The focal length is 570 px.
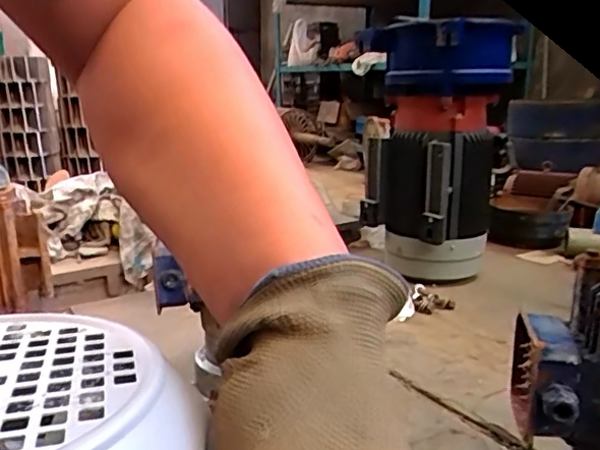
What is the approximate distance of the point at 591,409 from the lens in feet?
1.732

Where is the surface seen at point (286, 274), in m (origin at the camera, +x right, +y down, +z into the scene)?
(-0.005, 0.019, 0.213)

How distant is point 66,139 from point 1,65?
371 mm

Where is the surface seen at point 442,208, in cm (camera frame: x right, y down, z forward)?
(35.3, -4.2, 140.0)

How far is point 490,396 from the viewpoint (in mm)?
927

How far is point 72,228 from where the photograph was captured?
149.7 cm

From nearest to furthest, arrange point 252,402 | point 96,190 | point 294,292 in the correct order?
point 252,402
point 294,292
point 96,190

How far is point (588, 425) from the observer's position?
542 mm

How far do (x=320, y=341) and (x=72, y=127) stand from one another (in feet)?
8.044

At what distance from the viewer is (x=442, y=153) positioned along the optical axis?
1.382 meters

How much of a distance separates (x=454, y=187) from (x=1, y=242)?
40.18 inches

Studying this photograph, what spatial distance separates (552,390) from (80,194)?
4.564 feet

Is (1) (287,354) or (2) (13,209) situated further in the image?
(2) (13,209)

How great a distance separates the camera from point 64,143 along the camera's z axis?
2.389 meters

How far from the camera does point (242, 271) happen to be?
0.237 m

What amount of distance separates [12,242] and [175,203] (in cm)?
73.8

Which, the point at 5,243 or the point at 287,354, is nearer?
the point at 287,354

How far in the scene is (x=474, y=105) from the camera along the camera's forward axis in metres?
1.508

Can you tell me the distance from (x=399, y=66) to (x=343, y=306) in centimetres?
139.4

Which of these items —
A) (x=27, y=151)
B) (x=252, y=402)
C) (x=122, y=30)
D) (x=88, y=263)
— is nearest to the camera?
(x=252, y=402)

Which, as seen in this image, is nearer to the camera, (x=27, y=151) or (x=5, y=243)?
(x=5, y=243)

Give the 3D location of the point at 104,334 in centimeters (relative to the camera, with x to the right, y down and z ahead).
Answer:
(-8.2, 4.6, 23.6)

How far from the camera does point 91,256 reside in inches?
57.47
